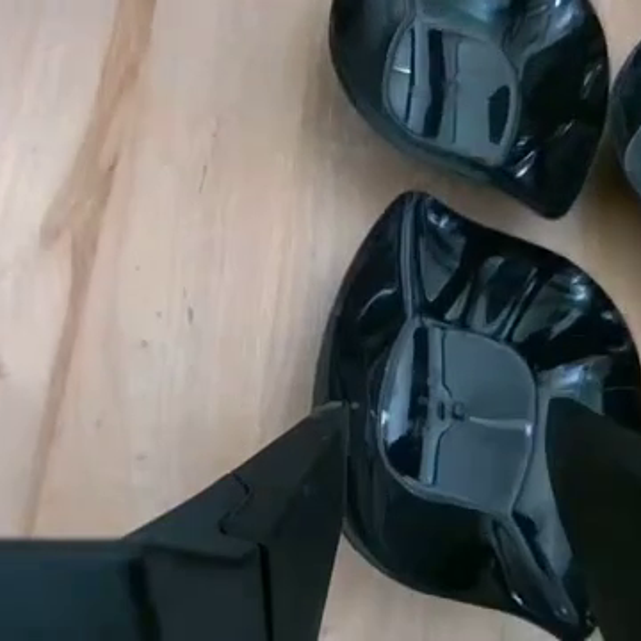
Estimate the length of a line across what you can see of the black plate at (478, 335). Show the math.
Physical size ≈ 8.2 cm
Edge pixels: (423, 589), (536, 246)
Apparent size = sqrt((536 - 423)^2 + (589 - 246)^2) = 361 px
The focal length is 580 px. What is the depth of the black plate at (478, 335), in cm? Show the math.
Depth = focal length * physical size / apparent size = 580 * 8.2 / 361 = 13.2 cm
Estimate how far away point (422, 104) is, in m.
0.154
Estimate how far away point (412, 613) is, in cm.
13.7
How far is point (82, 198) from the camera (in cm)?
14.3
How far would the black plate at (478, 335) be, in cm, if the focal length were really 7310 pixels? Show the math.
Depth = focal length * physical size / apparent size = 7310 * 8.2 / 361 = 166.0 cm
